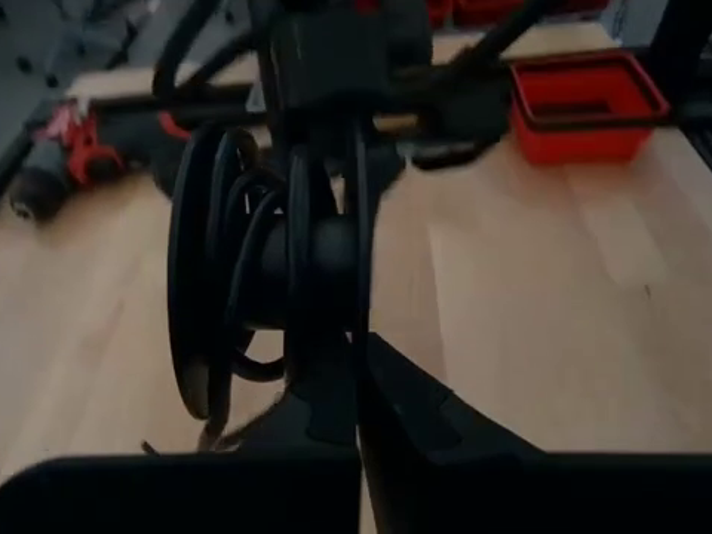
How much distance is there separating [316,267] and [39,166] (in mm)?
488

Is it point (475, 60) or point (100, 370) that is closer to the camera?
point (100, 370)

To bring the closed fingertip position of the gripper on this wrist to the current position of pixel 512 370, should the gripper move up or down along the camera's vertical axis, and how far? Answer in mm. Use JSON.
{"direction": "down", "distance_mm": 50}

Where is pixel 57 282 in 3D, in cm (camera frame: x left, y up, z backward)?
(27.6, -1.4, -41.9)

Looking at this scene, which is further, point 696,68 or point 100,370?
point 696,68

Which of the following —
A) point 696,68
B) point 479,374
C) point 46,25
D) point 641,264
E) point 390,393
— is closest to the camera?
point 390,393

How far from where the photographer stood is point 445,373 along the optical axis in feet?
1.097

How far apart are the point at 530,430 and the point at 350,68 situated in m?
0.239

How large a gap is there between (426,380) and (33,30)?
3868mm

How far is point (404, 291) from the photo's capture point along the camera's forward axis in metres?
0.385

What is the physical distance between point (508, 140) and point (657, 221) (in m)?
0.159

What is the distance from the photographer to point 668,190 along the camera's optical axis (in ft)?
1.433

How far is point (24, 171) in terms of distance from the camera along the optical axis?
463mm

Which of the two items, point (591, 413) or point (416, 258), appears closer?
point (591, 413)

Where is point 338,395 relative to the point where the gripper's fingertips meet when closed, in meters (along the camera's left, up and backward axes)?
(0.003, 0.000, 0.036)

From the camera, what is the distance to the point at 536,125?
1.445 feet

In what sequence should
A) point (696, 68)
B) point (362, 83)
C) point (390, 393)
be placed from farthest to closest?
1. point (696, 68)
2. point (362, 83)
3. point (390, 393)

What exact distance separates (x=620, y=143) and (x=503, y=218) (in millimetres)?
128

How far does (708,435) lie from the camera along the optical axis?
0.975 ft

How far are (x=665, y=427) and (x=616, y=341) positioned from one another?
0.201 feet

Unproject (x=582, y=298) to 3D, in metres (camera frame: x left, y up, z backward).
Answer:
(-0.165, -0.024, -0.367)

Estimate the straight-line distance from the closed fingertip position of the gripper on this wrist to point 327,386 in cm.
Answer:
3.4

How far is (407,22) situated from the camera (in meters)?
0.195

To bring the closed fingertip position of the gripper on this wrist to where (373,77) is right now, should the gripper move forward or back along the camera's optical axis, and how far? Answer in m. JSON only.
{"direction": "forward", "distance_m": 0.085}

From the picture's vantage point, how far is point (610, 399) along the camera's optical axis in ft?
1.033

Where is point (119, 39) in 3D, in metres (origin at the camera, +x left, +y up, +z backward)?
(1.360, 1.310, -2.638)

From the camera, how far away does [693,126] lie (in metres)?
0.490
